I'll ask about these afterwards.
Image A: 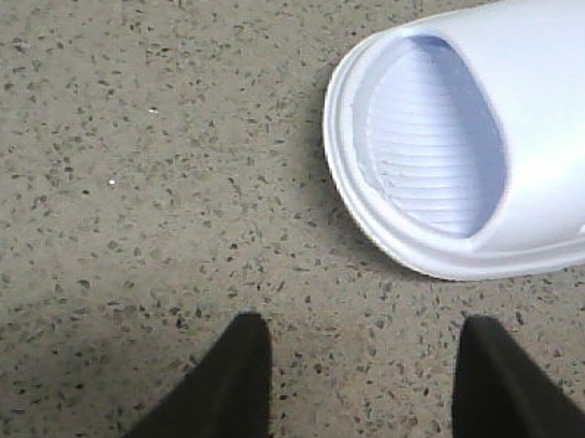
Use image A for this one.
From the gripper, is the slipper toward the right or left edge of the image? right
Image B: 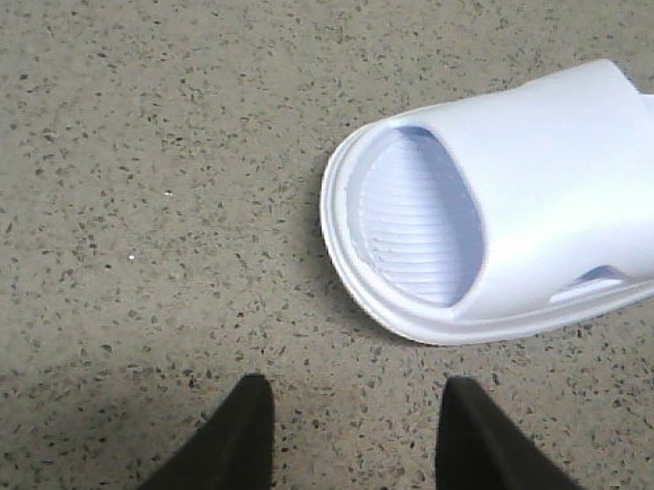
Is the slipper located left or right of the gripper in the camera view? right
